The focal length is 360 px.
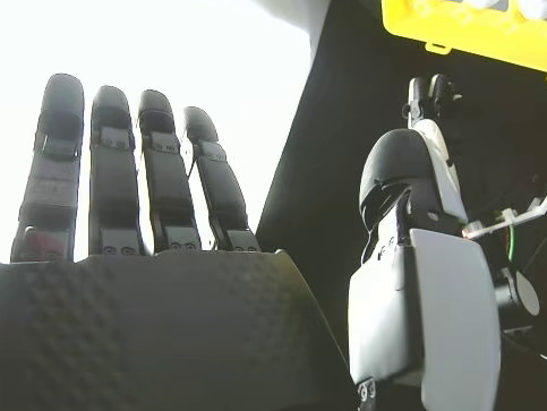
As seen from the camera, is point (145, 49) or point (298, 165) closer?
point (145, 49)

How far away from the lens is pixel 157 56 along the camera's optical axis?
0.380 m

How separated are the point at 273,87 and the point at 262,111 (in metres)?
0.038

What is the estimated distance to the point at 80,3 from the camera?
0.306 m

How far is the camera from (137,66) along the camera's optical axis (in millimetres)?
366

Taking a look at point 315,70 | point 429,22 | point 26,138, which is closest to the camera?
point 26,138

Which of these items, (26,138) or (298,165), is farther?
(298,165)

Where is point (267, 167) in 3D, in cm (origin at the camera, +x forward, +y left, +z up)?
(58.3, 1.0, 6.1)

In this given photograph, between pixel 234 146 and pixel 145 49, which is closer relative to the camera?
pixel 145 49

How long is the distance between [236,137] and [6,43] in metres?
0.289

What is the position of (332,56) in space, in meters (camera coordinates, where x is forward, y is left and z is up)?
(0.617, -0.097, 0.247)

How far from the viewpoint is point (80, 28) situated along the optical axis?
31.3 centimetres

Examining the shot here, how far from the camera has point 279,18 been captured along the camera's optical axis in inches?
19.80

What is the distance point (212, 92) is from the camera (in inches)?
17.83

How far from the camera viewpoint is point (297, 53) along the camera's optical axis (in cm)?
55.3

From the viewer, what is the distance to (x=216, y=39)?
1.418 ft

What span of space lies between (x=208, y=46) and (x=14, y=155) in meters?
0.244

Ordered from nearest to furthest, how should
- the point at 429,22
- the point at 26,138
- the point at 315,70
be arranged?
1. the point at 26,138
2. the point at 429,22
3. the point at 315,70

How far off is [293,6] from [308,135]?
197 mm

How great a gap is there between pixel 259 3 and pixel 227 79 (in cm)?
10.5

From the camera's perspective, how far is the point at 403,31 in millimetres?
444

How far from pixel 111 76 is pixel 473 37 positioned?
384 millimetres

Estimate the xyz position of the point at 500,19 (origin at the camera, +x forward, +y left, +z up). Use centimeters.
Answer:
(38.0, -23.0, 18.9)
